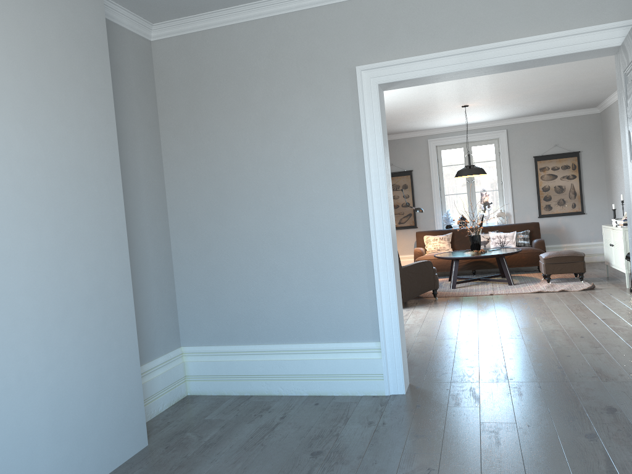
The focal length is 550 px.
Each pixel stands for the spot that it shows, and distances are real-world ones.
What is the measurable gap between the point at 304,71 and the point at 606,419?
280 cm

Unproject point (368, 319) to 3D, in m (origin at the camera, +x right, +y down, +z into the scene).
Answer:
(0.36, 0.58, 3.72)

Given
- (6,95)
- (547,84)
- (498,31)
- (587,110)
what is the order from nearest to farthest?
(6,95)
(498,31)
(547,84)
(587,110)

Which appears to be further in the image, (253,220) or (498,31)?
(253,220)

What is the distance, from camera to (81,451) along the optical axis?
8.76ft

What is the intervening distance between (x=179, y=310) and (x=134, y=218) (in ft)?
2.68

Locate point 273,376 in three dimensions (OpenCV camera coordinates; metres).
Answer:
(-0.30, 1.01, 3.89)

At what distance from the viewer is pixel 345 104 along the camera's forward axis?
3689 millimetres

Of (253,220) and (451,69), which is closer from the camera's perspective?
(451,69)

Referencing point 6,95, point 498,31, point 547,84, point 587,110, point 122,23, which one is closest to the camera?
point 6,95

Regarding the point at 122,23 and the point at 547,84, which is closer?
the point at 122,23

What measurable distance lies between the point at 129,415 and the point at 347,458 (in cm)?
123

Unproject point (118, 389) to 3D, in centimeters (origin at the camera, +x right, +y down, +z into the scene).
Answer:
(-107, 84, 297)

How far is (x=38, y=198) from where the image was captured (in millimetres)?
2536

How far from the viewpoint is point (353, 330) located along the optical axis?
3749mm

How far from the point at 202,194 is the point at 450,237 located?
264 inches

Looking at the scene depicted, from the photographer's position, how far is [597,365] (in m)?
3.90

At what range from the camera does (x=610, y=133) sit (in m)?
9.15

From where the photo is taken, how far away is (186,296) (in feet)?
13.4

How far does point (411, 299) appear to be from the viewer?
754cm

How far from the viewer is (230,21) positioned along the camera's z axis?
3.87 meters

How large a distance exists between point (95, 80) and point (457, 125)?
835cm

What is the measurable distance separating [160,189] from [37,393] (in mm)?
1907
